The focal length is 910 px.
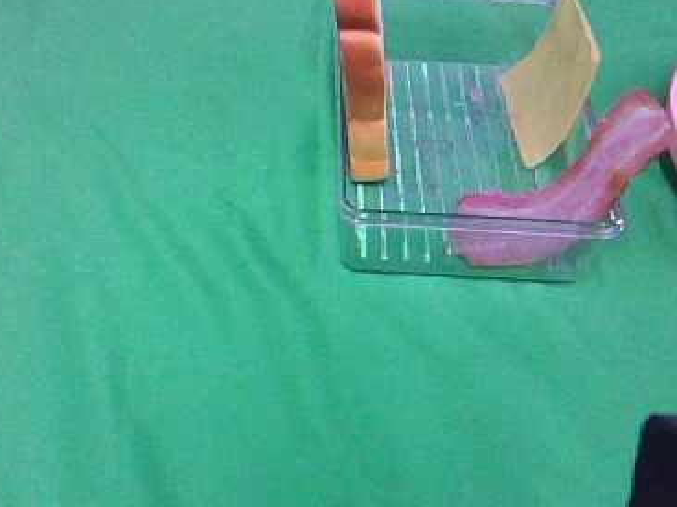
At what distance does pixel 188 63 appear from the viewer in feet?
1.83

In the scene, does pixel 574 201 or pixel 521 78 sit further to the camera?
pixel 521 78

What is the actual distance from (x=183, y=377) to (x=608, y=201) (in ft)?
0.72

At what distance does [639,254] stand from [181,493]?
0.27 m

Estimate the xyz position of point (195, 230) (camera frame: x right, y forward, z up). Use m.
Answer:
(-0.075, 0.471, 0.012)

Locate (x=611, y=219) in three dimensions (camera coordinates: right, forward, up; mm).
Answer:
(131, 451, 16)

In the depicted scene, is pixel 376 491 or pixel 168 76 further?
pixel 168 76

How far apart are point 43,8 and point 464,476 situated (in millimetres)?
397

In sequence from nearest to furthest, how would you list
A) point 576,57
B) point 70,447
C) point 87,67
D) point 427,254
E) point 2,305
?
point 70,447
point 2,305
point 427,254
point 576,57
point 87,67

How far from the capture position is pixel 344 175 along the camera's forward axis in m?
0.47

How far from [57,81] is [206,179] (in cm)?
12.0

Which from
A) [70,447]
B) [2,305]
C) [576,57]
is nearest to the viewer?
[70,447]

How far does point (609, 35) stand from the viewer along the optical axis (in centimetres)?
61.9

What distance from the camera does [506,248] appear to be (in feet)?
1.53

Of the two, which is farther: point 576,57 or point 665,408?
point 576,57

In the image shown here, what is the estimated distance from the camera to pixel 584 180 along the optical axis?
1.545 feet

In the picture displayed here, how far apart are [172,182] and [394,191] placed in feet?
0.40

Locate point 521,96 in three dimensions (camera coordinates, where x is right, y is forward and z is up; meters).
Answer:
(0.108, 0.550, 0.093)

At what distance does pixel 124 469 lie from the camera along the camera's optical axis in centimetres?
38.2

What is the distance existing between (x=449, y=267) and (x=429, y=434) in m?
0.10

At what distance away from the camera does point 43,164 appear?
490 mm

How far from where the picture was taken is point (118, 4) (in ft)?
1.93

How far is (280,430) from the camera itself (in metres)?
0.40
